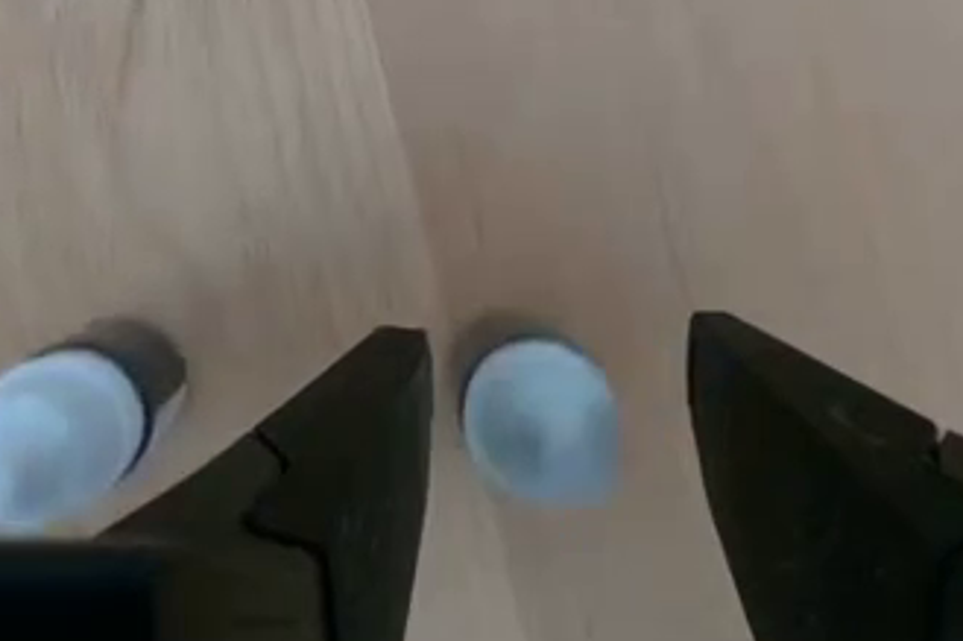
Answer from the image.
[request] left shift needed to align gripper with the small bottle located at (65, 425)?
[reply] Yes
